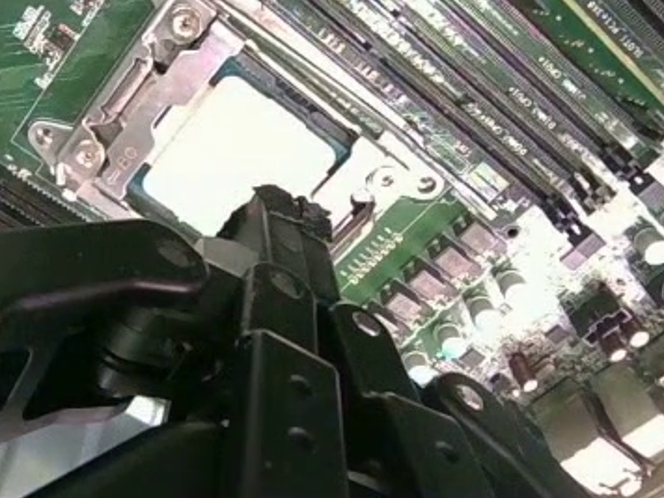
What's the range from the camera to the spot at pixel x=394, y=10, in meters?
0.191
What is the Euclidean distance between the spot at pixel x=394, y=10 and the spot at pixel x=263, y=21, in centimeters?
3.3
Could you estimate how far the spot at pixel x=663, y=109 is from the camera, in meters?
0.180
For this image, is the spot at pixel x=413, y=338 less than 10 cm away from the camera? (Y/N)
N
